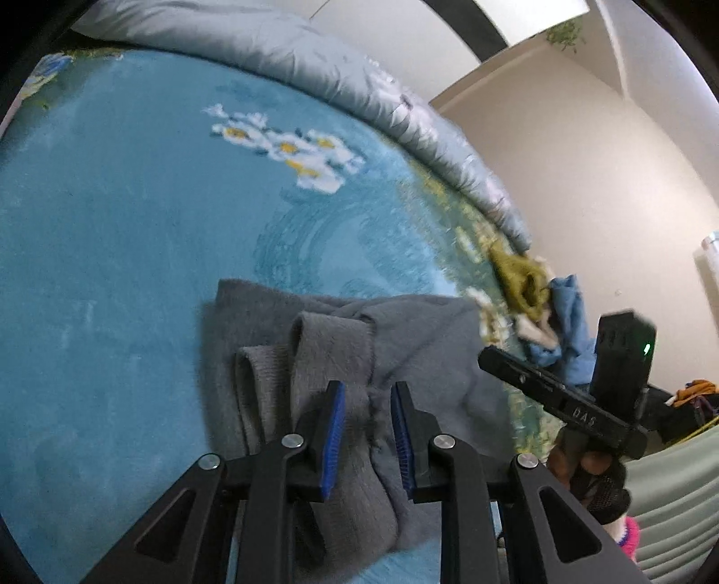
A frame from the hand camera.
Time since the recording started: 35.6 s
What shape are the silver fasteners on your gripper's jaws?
Round
which is deeper the blue cloth at (566, 324) or the point at (256, 382)
The blue cloth
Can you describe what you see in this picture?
My open gripper is over a folded grey garment on blue floral bedding, with another black gripper held by a hand on the right and a pile of cloth behind it.
Relative to the camera, is point (372, 275) farther off than the olive knit at (521, 279)?
No
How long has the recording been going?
The recording has been going for 35.6 seconds.
Give the depth of the blue floral blanket at (135, 225) relative to the camera. Round it. Write numbers in words.
Thirteen centimetres
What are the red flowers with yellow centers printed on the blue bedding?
Those flowers are white, not red.
camera to the grey garment at (351, 355) distance pls
Round it. Write numbers in words.
Thirteen centimetres
